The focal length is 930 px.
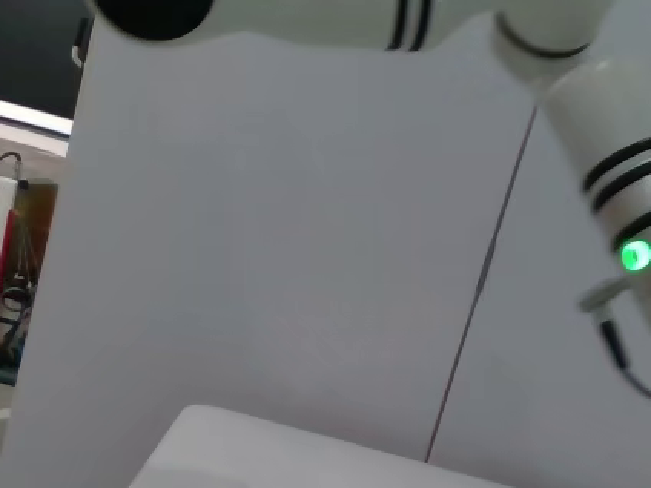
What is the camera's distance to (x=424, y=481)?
77.0cm

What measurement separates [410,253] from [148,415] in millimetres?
282

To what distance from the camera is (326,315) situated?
2.688 feet

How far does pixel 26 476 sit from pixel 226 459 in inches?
10.97

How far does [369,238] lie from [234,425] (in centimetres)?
19.6

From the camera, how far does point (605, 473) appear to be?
2.715 ft

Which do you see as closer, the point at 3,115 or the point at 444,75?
the point at 444,75

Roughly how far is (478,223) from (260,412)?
25.9 centimetres

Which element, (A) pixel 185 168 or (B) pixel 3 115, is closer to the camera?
(A) pixel 185 168

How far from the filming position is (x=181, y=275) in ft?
2.701

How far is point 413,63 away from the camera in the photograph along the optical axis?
0.775m

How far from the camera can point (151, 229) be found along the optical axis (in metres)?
0.819

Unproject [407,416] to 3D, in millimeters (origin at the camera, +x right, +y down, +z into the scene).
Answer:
(74, 156, 830)

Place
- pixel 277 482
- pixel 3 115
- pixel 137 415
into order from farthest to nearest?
pixel 3 115, pixel 137 415, pixel 277 482

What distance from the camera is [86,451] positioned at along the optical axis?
86.4 centimetres

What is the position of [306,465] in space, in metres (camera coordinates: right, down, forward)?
(-0.015, 0.176, 0.733)

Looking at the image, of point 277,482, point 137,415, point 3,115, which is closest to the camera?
point 277,482

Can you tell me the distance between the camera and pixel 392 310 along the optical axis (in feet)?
2.673

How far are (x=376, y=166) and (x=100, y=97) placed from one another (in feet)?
0.791

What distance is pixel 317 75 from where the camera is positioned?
0.783 m

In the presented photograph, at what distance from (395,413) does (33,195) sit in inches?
59.78

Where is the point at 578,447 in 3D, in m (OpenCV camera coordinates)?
(0.227, 0.183, 0.825)
